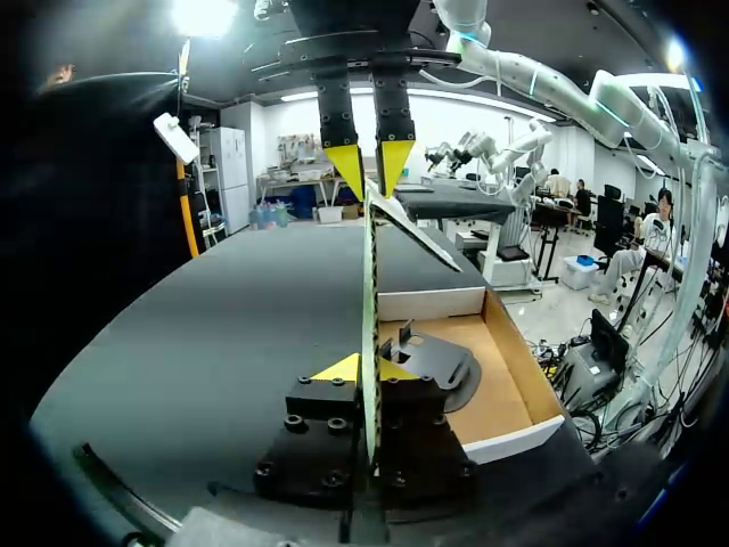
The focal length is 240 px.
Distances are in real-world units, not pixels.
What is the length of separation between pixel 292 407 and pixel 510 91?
5789mm

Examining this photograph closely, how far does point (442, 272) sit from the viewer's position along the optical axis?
0.42 m

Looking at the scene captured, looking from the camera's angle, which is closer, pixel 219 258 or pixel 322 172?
pixel 219 258

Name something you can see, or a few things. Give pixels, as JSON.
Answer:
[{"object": "lid", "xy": [370, 275]}]

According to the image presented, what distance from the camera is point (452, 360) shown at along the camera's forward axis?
0.662 feet

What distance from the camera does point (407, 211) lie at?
135.2cm

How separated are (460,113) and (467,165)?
120.6 centimetres

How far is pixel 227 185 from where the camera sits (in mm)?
3416

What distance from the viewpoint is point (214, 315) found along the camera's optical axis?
12.09 inches

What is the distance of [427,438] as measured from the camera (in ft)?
0.20

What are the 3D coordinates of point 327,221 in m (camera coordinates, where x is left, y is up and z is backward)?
(0.687, 0.816, -4.160)

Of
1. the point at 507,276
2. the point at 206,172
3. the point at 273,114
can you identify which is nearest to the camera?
the point at 507,276

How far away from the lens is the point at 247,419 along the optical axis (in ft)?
0.53

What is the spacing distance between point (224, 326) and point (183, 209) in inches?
34.31

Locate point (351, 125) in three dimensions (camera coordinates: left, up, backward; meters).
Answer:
(0.009, 0.085, -0.126)

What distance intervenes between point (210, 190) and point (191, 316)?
3.99 metres

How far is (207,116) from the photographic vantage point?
10.928 feet

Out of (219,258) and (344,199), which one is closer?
(219,258)
